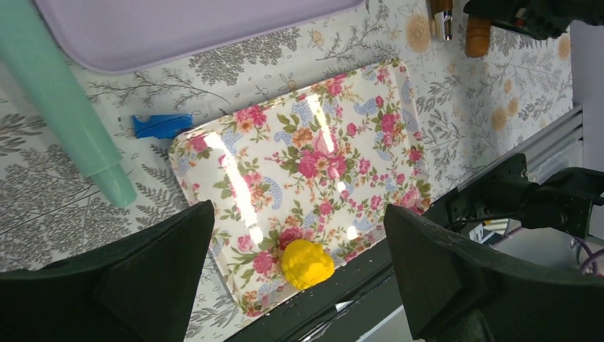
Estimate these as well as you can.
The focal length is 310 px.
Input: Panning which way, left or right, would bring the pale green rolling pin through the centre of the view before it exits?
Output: left
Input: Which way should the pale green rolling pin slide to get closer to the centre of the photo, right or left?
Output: right
